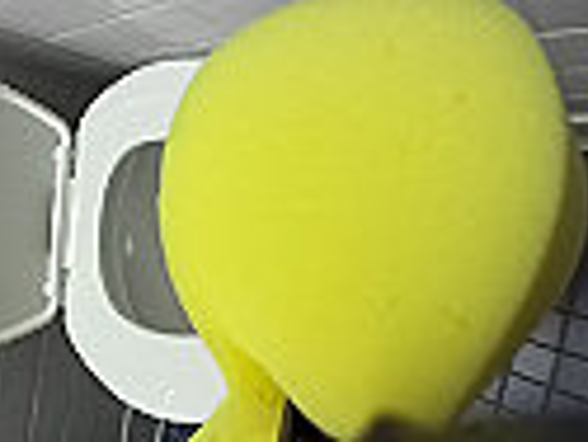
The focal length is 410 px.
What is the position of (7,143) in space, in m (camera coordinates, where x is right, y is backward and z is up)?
(-0.376, -0.506, 0.102)

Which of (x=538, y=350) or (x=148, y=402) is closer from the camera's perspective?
(x=148, y=402)

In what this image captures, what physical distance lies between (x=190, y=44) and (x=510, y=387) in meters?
0.624

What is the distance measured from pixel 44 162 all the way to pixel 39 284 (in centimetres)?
16.9

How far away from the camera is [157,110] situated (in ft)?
1.469

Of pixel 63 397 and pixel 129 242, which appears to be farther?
pixel 63 397

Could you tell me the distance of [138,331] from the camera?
0.453m

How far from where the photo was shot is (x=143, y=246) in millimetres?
548

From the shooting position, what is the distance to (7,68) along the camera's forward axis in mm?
715

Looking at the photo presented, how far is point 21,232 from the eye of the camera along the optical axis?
519mm

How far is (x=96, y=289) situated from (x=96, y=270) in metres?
0.024

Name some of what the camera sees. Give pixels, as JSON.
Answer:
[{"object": "yellow sponge", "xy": [378, 213]}, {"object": "seat ring", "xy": [96, 246]}]

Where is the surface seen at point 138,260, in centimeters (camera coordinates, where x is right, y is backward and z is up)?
(-21.3, -54.6, -5.5)

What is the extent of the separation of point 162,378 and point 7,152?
0.359m

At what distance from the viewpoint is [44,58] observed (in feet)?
2.088

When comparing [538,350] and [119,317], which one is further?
[538,350]

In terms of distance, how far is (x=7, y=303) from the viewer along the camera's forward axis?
508 millimetres

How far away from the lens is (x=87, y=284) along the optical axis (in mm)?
508
